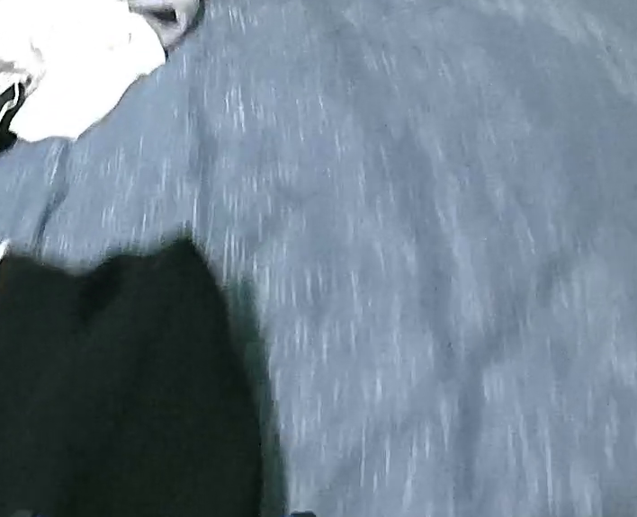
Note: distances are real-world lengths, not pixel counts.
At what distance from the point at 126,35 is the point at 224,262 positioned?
11.49 inches

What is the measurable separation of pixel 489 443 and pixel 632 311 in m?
0.09

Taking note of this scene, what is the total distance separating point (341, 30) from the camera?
1.330ft

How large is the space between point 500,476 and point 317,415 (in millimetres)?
75

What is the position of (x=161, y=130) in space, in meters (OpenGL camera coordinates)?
(-0.102, 0.090, -0.364)

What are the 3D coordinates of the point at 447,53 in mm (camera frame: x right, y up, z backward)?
(94, 142, -358)

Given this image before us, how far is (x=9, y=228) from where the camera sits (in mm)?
333

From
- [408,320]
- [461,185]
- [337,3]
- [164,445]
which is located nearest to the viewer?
[164,445]

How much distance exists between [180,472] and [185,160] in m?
0.21

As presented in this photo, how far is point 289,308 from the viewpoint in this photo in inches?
9.65

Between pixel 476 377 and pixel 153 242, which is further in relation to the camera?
pixel 153 242

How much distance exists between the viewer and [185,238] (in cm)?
24.0

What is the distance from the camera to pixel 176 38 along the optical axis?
454 mm

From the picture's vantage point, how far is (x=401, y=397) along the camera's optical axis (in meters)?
0.21

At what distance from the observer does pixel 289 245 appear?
0.887 feet

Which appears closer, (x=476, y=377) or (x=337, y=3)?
(x=476, y=377)

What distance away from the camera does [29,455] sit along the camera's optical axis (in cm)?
19.6

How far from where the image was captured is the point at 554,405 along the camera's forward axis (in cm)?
19.5

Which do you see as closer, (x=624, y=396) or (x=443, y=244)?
(x=624, y=396)

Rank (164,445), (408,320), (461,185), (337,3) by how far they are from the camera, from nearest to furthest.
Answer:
(164,445)
(408,320)
(461,185)
(337,3)

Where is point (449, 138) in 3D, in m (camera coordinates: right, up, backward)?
(0.075, 0.068, -0.300)

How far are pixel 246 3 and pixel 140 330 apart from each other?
14.86 inches

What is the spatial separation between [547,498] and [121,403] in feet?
0.55
